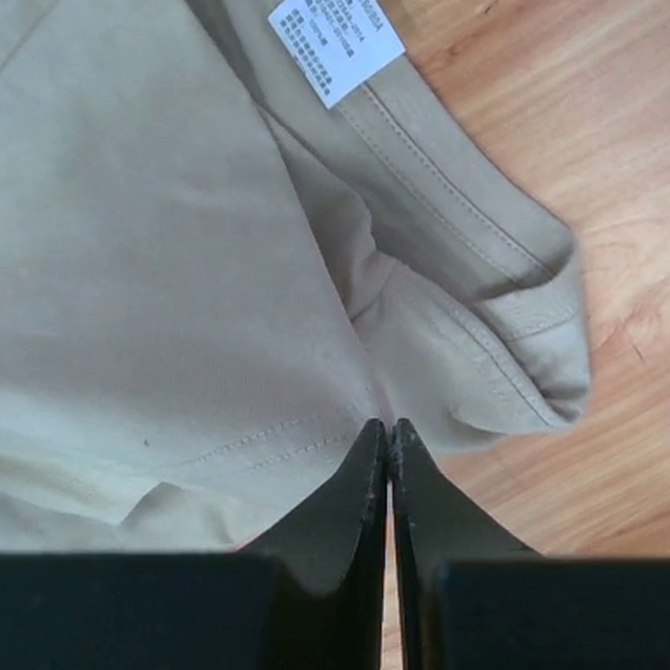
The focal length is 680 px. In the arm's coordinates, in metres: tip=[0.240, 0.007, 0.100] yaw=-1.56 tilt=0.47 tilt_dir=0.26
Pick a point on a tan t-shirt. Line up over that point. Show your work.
Tan t-shirt: at (137, 269)
Spot straight below the gripper: (416, 332)
Gap right in the image ~ -0.083 m
Gap up in the image ~ 0.019 m
Image right, in the arm's axes = (cos(yaw), sin(yaw)) = (cos(-1.56), sin(-1.56)) = (0.011, -1.000)
Image up, in the arm's axes = (-sin(yaw), cos(yaw)) = (1.000, 0.011)
Move = gap right * image right + gap up * image up = -0.083 * (0.011, -1.000) + 0.019 * (1.000, 0.011) = (0.018, 0.083) m
Goal = tip + move = (0.240, 0.007) + (0.018, 0.083) = (0.258, 0.090) m
Distance to move = sqrt(0.018**2 + 0.083**2) = 0.085 m
Lined up before the move (within 0.02 m)? 0.085 >= 0.02, so no
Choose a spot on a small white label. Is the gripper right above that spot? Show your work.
Small white label: at (330, 23)
Spot straight below the gripper: (416, 332)
Gap right in the image ~ -0.026 m
Gap up in the image ~ 0.085 m
Image right, in the arm's axes = (cos(yaw), sin(yaw)) = (cos(-1.56), sin(-1.56)) = (0.011, -1.000)
Image up, in the arm's axes = (-sin(yaw), cos(yaw)) = (1.000, 0.011)
Move = gap right * image right + gap up * image up = -0.026 * (0.011, -1.000) + 0.085 * (1.000, 0.011) = (0.085, 0.027) m
Goal = tip + move = (0.240, 0.007) + (0.085, 0.027) = (0.325, 0.034) m
Distance to move = sqrt(0.085**2 + 0.027**2) = 0.089 m
Lined up (within 0.02 m)? 0.089 >= 0.02, so no
